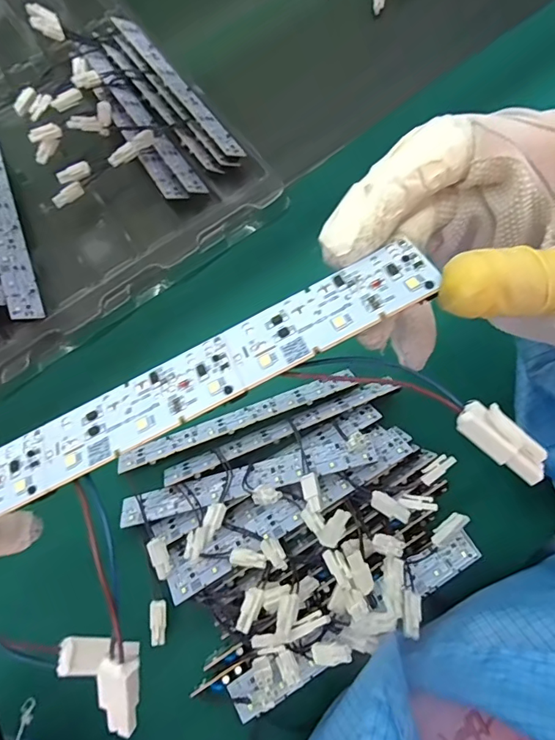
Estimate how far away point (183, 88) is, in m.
0.425
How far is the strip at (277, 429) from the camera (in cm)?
35.7
